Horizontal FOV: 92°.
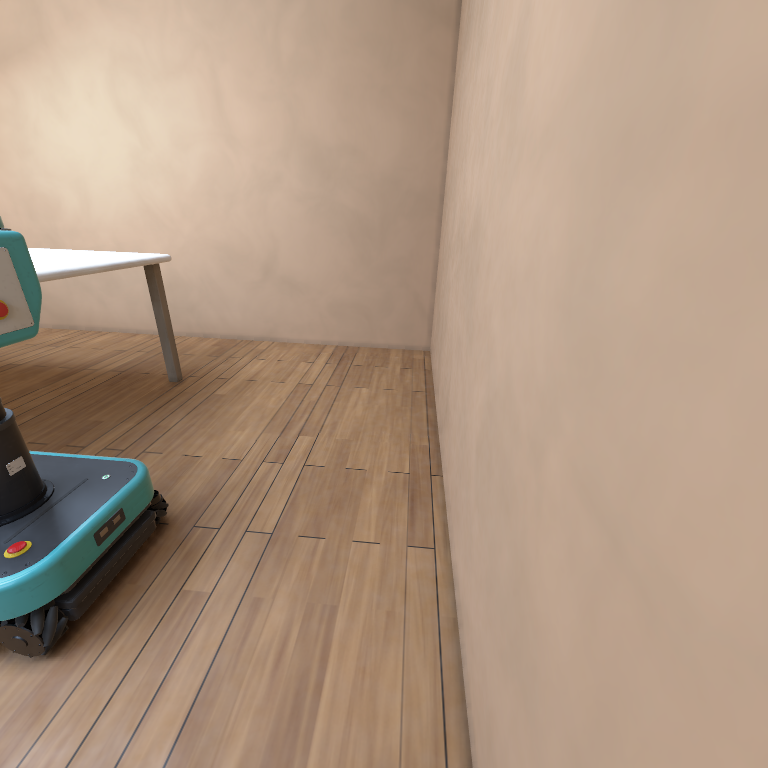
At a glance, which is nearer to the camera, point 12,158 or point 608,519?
point 608,519

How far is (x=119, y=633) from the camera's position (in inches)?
36.06

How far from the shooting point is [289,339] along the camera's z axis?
306.7 cm

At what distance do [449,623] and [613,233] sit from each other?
99.9cm

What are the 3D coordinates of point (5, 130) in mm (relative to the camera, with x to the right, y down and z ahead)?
(-2691, -1802, 2605)

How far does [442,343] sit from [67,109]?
120.17 inches

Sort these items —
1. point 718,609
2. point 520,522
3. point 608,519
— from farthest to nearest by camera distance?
1. point 520,522
2. point 608,519
3. point 718,609

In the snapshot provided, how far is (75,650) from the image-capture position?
0.88m

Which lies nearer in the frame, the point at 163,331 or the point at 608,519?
the point at 608,519

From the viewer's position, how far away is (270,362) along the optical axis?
2.65m

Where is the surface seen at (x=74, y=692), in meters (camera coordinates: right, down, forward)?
(-0.677, 0.674, 0.801)

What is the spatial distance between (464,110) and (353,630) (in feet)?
6.60

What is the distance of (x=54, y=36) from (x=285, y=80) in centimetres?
151.7

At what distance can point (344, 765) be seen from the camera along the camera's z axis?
0.71m

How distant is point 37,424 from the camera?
178.3 centimetres

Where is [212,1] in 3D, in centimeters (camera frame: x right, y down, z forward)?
(-104.2, -232.3, 222.6)

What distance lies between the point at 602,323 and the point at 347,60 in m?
2.80

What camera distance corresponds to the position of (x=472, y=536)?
85.6 cm

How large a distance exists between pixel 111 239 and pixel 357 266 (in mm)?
1936

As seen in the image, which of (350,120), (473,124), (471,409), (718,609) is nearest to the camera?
(718,609)

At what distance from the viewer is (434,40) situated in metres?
2.21

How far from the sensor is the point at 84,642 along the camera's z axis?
2.933ft

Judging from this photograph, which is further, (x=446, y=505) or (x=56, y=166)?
(x=56, y=166)
